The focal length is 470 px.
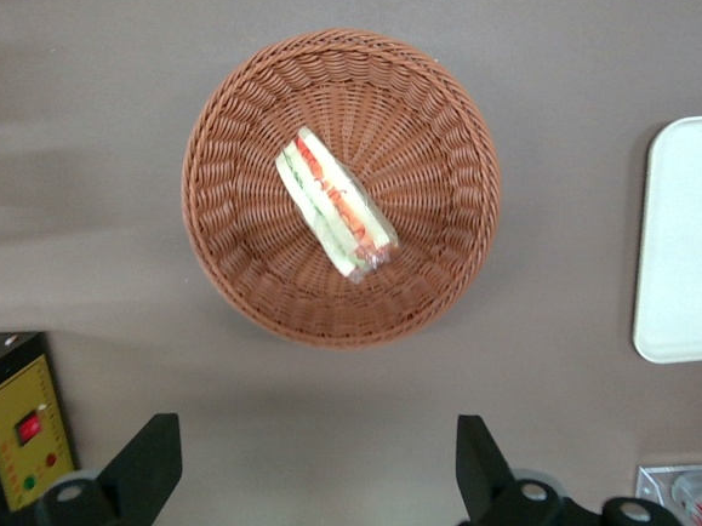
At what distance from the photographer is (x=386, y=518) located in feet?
1.971

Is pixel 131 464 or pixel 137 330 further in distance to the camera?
pixel 137 330

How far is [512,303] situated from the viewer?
51.7cm

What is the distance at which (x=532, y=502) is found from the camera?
0.098 meters

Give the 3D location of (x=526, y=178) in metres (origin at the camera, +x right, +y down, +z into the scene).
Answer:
(0.180, -0.086, 0.479)

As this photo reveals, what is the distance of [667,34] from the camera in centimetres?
44.1

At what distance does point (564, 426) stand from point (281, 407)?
341 millimetres

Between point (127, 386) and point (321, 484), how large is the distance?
10.43 inches

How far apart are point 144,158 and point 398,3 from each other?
29.0 cm

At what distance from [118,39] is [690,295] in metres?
0.647

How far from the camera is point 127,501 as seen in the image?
11.5cm

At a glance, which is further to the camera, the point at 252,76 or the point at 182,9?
the point at 182,9

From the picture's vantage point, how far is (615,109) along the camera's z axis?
45.9cm

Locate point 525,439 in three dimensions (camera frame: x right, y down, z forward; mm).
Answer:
(213, 215, 565)

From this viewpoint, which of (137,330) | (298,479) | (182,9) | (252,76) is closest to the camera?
(252,76)

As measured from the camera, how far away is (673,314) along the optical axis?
515 mm

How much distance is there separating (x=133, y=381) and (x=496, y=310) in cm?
42.6

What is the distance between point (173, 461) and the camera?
14.5cm

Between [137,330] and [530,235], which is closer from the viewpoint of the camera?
[530,235]

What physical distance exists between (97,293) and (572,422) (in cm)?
57.1

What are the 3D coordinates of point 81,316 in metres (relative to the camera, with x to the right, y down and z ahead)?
(-0.302, 0.061, 0.529)

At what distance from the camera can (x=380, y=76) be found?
42.9cm

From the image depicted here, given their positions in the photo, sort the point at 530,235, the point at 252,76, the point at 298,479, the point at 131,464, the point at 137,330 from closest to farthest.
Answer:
1. the point at 131,464
2. the point at 252,76
3. the point at 530,235
4. the point at 137,330
5. the point at 298,479
